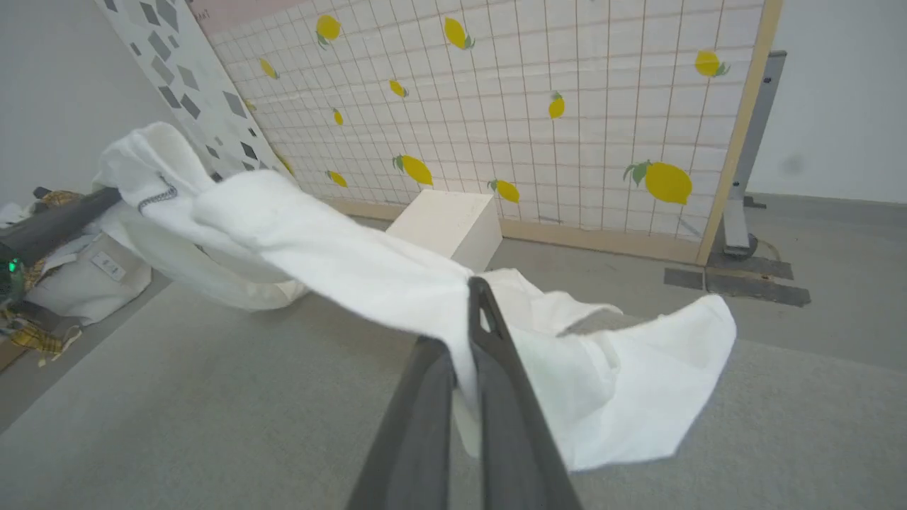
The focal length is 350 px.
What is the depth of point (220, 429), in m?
0.30
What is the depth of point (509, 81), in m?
0.67
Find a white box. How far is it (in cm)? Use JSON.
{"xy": [448, 224], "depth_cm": 83.7}
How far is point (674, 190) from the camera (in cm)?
66.1
